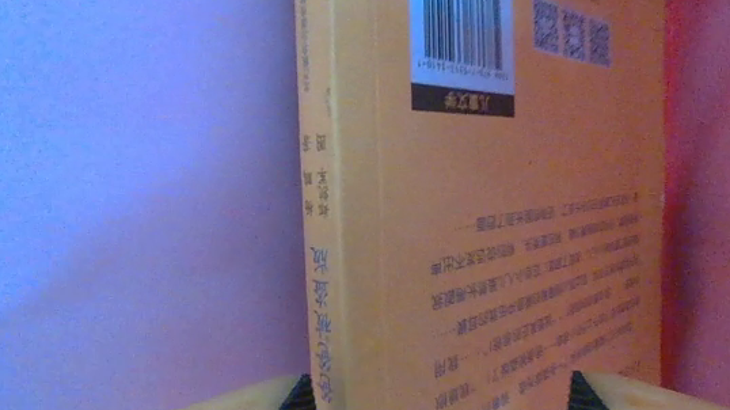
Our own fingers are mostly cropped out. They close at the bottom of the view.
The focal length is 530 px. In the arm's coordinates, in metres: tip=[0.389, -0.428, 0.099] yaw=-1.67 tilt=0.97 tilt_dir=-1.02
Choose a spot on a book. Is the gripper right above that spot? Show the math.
Book: at (481, 46)
Going straight down, the gripper lands at: (382, 382)
Gap right in the picture ≈ 0.027 m
Gap up in the picture ≈ 0.073 m
Picture right, in the arm's axes = (cos(yaw), sin(yaw)) = (cos(-1.67), sin(-1.67)) = (-0.099, -0.995)
Picture up, in the arm's axes = (-sin(yaw), cos(yaw)) = (0.995, -0.099)
Move = gap right × picture right + gap up × picture up = 0.027 × (-0.099, -0.995) + 0.073 × (0.995, -0.099) = (0.070, -0.034) m
Target = tip + move = (0.389, -0.428) + (0.070, -0.034) = (0.459, -0.462) m
Distance to move = √(0.070² + (-0.034)²) = 0.078 m
Lined up (within 0.02 m)? 0.078 ≥ 0.02, so no
